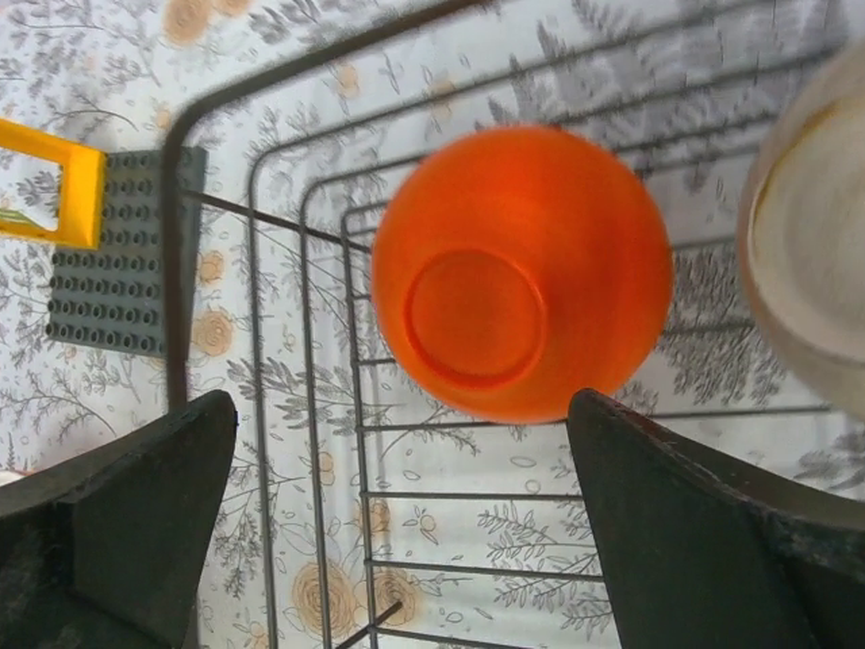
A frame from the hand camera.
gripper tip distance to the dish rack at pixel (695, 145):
169 millimeters.
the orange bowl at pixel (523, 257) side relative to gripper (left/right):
Right.
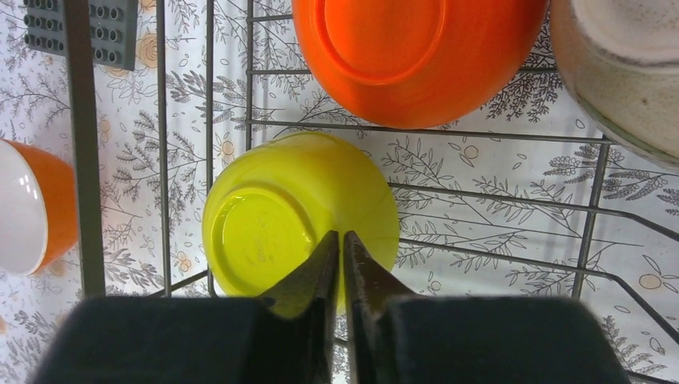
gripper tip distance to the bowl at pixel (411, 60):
76 millimeters.
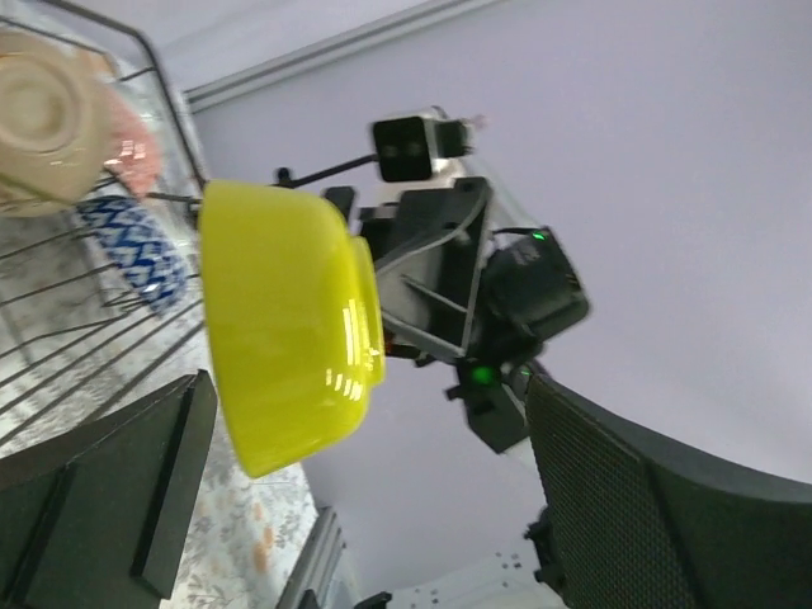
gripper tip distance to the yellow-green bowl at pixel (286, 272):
42 millimeters.
